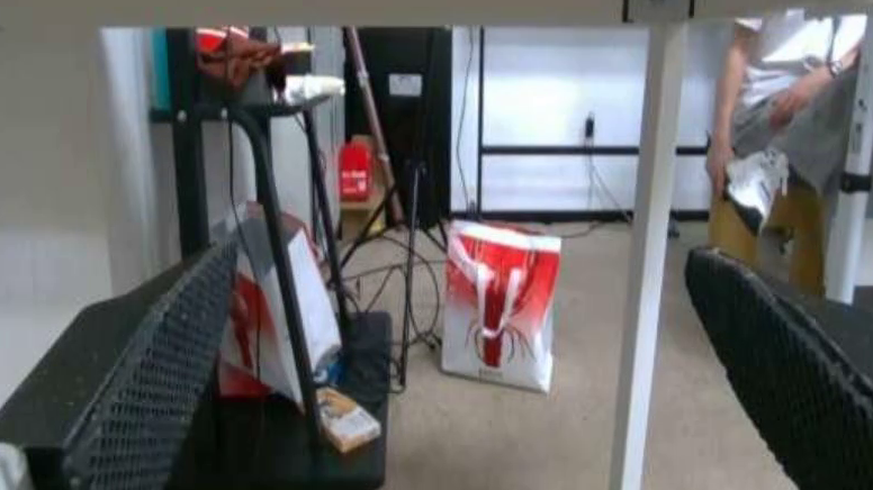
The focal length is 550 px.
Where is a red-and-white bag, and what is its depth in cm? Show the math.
Location: (502, 269)
Edges: (445, 302), (551, 310)
Apparent size = √((551 - 445)² + (310 - 302)²) = 106 px
Real size ≈ 28.0 cm
Distance from the camera = focal length · real size / apparent size = 550 · 28.0 / 106 = 145.3 cm
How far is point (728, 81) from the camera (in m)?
1.824
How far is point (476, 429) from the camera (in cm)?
131.1
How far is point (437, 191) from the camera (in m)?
2.954
